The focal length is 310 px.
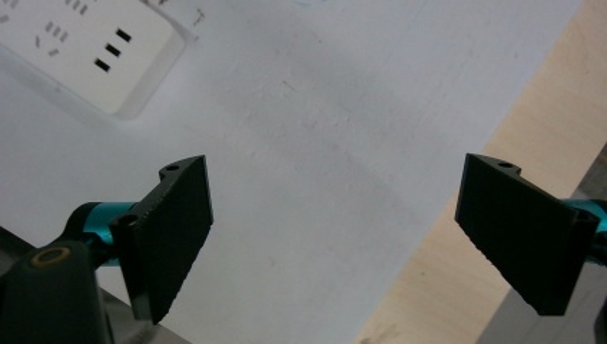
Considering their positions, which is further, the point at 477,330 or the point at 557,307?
the point at 477,330

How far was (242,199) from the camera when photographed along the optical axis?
27.6 centimetres

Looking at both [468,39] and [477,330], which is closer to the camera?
[468,39]

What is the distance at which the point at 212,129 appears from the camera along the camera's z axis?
273 mm

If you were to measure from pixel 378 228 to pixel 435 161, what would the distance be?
0.270 feet

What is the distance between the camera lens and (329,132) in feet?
0.921

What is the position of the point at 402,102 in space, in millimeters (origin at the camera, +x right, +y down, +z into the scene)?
(92, -63, 285)

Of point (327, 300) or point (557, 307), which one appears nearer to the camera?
point (557, 307)

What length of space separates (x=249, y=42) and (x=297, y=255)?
194mm

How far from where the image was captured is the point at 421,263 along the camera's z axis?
309 millimetres

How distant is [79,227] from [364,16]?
28.1 cm

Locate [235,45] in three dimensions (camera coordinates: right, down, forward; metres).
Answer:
(-0.059, -0.111, 0.272)

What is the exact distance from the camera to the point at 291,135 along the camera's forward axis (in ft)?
0.912

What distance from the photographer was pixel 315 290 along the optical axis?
0.282 metres

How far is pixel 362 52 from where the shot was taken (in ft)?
0.924

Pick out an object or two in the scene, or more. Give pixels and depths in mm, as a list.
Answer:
- power strip [92, 49]: 236 mm

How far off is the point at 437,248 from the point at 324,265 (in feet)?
0.388

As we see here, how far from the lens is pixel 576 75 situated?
312mm
